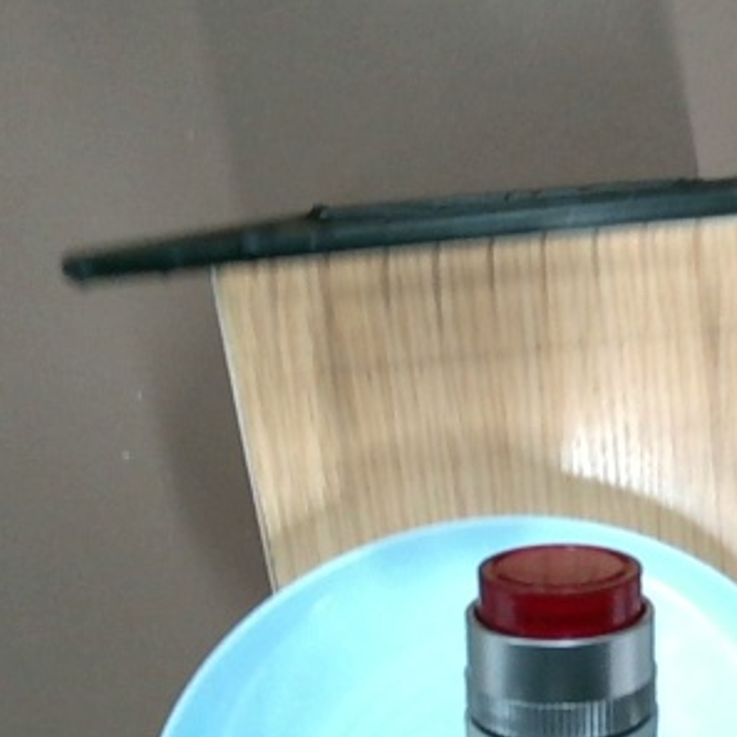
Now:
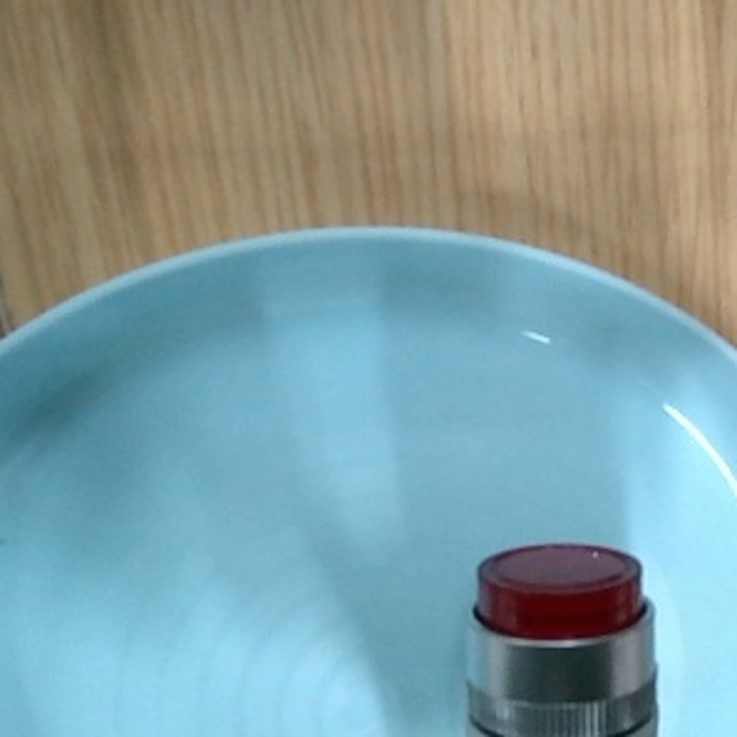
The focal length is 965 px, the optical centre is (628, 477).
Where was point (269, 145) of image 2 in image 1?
[431, 455]
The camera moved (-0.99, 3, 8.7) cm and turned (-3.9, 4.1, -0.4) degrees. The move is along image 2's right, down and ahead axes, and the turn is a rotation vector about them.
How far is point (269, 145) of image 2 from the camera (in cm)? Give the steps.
In image 1: (431, 455)
Lens distortion: small
Without the rotation = (431, 455) rotated by (3.9, -4.1, 0.4) degrees = (357, 386)
Parallax in y = 386 - 145 = 241 px
Pixels from centre = 386 - 477 = -91 px
Depth = (focal length * move down - pixels from centre * move ahead) / parallax = (965 * 3 - (-91) * 8.7) / 241 = (2895 - (-791.7)) / 241 = 3686.7 / 241 = 15.3 cm
